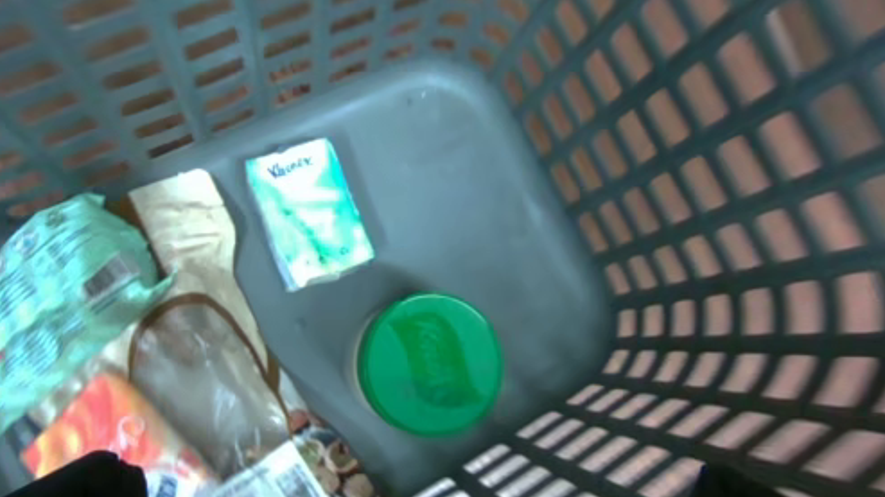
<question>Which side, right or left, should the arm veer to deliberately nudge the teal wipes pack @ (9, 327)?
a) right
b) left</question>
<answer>b</answer>
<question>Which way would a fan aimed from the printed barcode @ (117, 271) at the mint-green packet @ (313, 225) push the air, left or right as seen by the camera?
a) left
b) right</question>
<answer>b</answer>
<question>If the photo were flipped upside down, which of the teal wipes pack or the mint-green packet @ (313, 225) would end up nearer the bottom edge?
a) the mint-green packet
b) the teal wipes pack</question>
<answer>a</answer>
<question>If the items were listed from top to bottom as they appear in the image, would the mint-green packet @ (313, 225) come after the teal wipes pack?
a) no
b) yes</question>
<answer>a</answer>
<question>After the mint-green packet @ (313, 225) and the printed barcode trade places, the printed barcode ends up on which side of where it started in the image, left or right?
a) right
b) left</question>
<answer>a</answer>
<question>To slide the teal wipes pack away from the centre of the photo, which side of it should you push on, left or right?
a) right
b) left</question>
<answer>a</answer>
